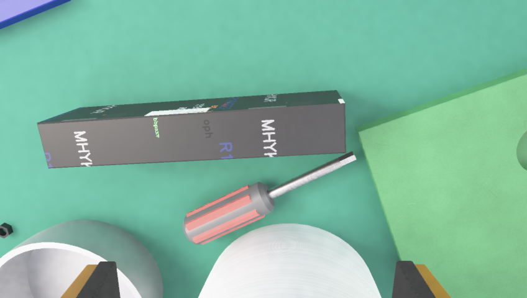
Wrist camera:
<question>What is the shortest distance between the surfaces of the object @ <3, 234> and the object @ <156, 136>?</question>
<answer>About 3.8 inches.</answer>
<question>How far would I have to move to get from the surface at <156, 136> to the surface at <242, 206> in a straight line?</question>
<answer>About 2.9 inches.</answer>
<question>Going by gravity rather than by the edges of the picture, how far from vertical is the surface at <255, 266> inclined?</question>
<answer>About 2°.</answer>
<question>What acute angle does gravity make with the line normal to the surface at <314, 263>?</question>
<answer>About 88°.</answer>
